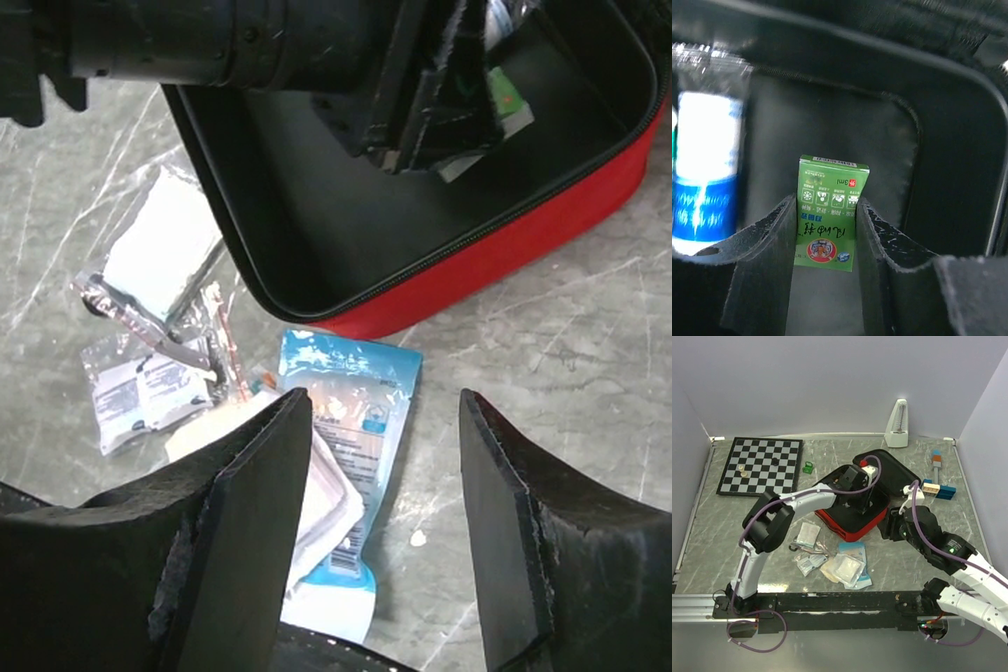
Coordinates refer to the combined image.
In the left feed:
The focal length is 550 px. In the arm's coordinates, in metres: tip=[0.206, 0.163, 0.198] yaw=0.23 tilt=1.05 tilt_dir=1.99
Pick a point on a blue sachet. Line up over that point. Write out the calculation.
Blue sachet: pixel (334, 377)
Going straight down, the gripper lands at: (497, 409)
Offset right in the image: about -0.100 m
Offset up in the image: about 0.019 m
Image right, in the arm's axes = (cos(yaw), sin(yaw)) = (cos(0.23), sin(0.23)) = (0.974, 0.228)
Image up, in the arm's axes = (-sin(yaw), cos(yaw)) = (-0.228, 0.974)
Move = offset right * image right + offset up * image up = -0.100 * (0.974, 0.228) + 0.019 * (-0.228, 0.974) = (-0.102, -0.004) m
Goal = tip + move = (0.206, 0.163) + (-0.102, -0.004) = (0.104, 0.159) m
Length of the move = sqrt((-0.102)^2 + (-0.004)^2) = 0.102 m
Lined up before the move (within 0.02 m)? 0.102 >= 0.02, so no
